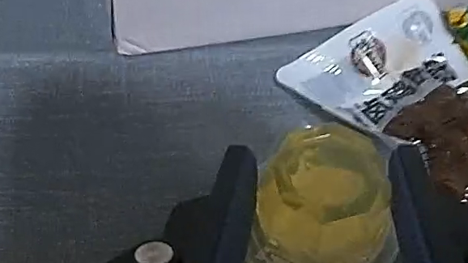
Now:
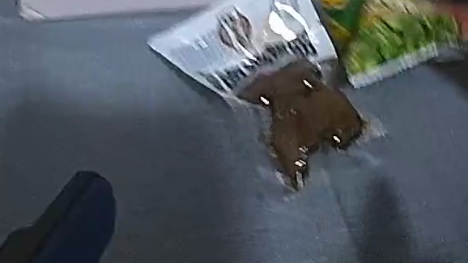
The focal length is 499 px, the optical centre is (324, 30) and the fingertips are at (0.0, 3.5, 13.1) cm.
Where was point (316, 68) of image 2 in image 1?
[460, 94]
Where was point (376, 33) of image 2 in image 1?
out of view
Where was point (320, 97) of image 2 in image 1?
out of view
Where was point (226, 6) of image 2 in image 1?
[357, 30]
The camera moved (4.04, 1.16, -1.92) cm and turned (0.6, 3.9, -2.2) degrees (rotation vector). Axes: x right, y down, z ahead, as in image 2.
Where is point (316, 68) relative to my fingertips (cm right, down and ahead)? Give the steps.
In image 1: (460, 94)
Lens distortion: small
Without the rotation = (460, 94) rotated by (-0.6, -3.9, 2.2) degrees = (422, 103)
Shift in x = 422 - 316 = 106 px
Pixels from centre = 422 - 324 = 98 px
Depth = (focal length * move right - pixels from centre * move ahead) / shift = (499 * 4.04 - 98 * (-1.92)) / 106 = (2015.96 - (-188.16)) / 106 = 2204.12 / 106 = 20.8 cm
Right of the camera = (x - centre x) * depth / focal length = (316 - 324) * 20.8 / 499 = -0.3 cm
Down from the camera = (y - centre y) * depth / focal length = (68 - 30) * 20.8 / 499 = 1.6 cm
From the fingertips = (right, down, depth) - fingertips = (-0.3, 1.6, 20.8) - (0.0, 3.5, 13.1) = (-0.3, -1.9, 7.7) cm
Between the fingers? no
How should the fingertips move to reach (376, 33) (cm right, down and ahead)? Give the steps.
In image 1: out of view, so can't triangulate
Depth ≈ 20.6 cm
Right of the camera = (x - centre x) * depth / focal length = (376 - 324) * 20.6 / 499 = 2.1 cm
Down from the camera = (y - centre y) * depth / focal length = (33 - 30) * 20.6 / 499 = 0.1 cm
From the fingertips = (right, down, depth) - fingertips = (2.1, 0.1, 20.6) - (0.0, 3.5, 13.1) = (2.1, -3.4, 7.5) cm
Between the fingers? no
